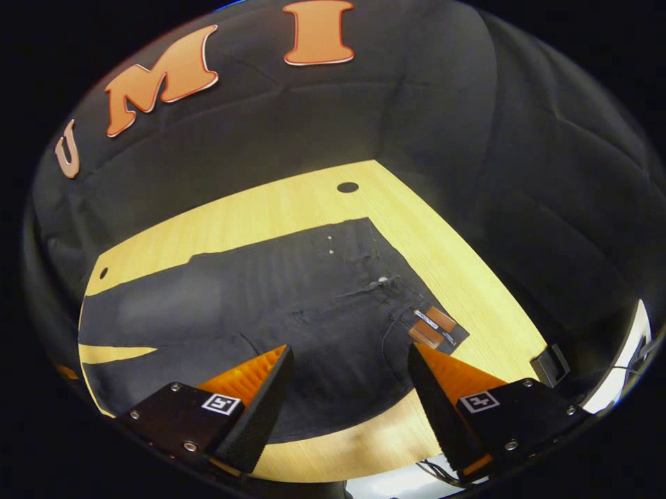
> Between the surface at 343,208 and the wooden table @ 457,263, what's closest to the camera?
wooden table @ 457,263
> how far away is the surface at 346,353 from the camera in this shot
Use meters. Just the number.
0.226
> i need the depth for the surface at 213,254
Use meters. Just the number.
0.393
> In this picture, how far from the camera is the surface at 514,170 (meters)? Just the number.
0.484
